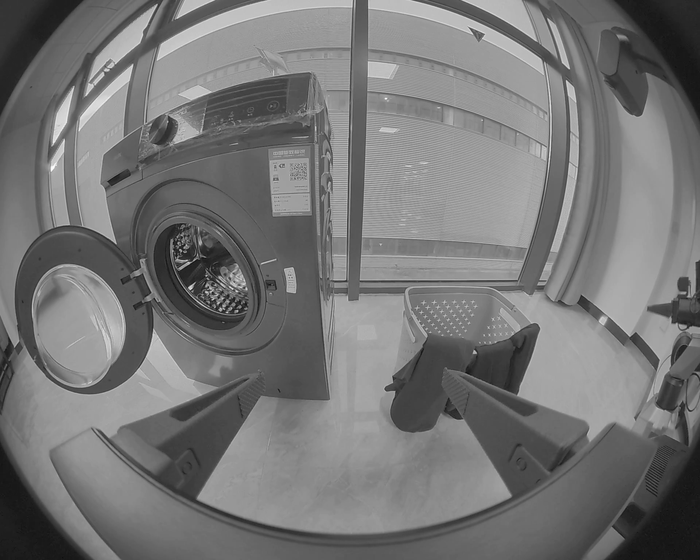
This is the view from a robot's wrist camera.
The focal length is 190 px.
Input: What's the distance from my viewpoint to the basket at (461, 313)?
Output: 64.4cm
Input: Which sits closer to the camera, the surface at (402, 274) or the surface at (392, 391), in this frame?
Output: the surface at (392, 391)
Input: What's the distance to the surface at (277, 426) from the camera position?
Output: 49.2cm
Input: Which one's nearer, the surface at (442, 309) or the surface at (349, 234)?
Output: the surface at (442, 309)
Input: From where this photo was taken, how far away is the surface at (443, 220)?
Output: 109.6cm
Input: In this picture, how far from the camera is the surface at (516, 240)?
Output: 116.8cm
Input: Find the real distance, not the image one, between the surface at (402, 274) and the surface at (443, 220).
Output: 44.5cm
